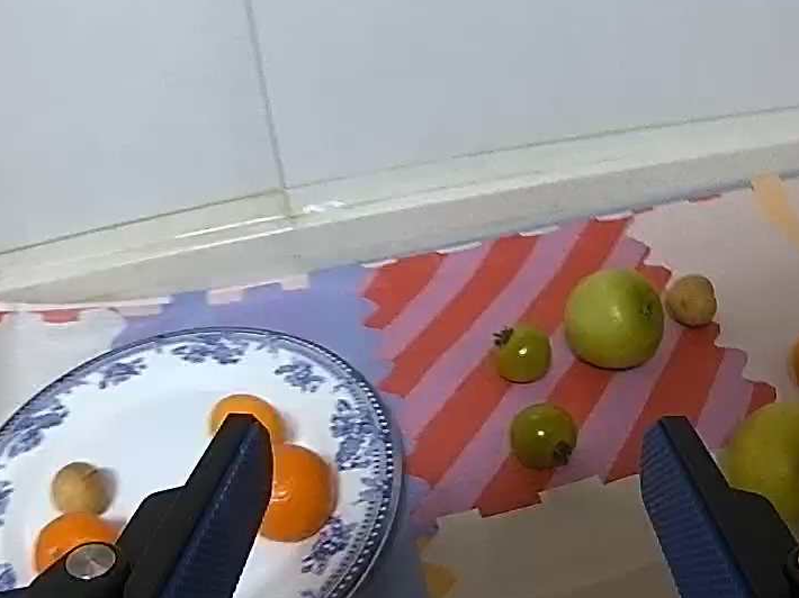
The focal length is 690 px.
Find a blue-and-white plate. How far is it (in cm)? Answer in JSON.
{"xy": [128, 410], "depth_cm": 32.6}
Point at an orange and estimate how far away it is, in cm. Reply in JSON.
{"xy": [297, 507], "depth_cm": 24.6}
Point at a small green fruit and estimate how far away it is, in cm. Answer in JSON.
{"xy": [610, 315], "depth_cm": 31.6}
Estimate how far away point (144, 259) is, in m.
0.386
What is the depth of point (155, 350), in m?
0.358
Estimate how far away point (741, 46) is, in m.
0.424
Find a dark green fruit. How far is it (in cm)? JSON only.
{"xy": [522, 350], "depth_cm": 32.5}
